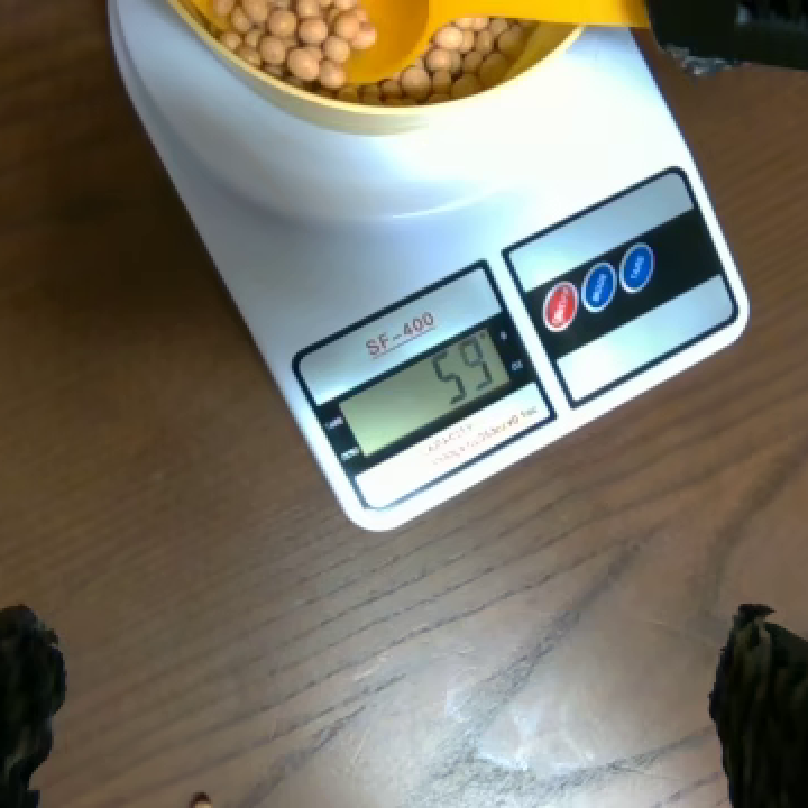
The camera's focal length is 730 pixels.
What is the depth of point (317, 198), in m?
0.205
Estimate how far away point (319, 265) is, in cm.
21.7
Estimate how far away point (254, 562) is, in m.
0.234
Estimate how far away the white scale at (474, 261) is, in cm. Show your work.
Real size ≈ 15.1 cm
Edge pixels: (223, 279), (644, 62)
Apparent size = √((644 - 223)² + (279 - 62)²) = 474 px
Distance from the camera = focal length × real size / apparent size = 730 × 15.1 / 474 = 23.3 cm
